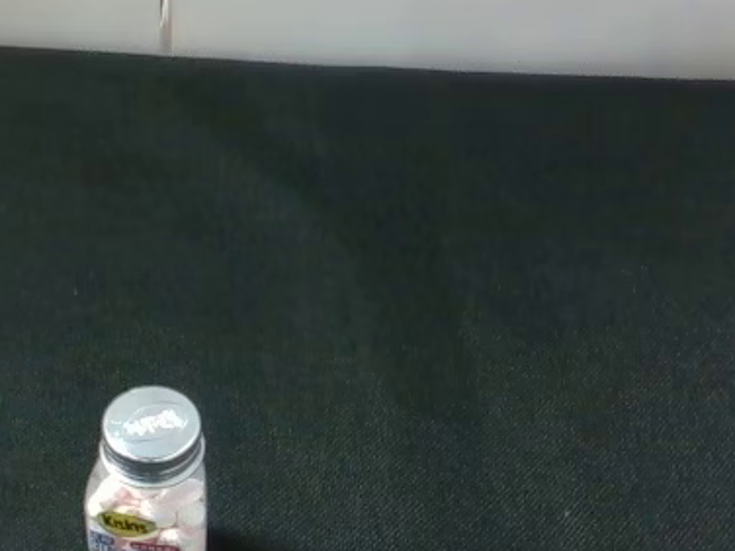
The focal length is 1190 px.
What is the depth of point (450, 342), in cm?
52.3
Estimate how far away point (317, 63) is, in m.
0.693
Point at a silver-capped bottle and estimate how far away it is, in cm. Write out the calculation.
Position in the image: (149, 499)
Endpoints: (85, 496), (206, 496)
Apparent size = 206 - 85 = 121 px
Physical size ~ 3.9 cm
Distance from the camera = focal length * physical size / apparent size = 1190 * 3.9 / 121 = 38.4 cm
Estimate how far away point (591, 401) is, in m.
0.509
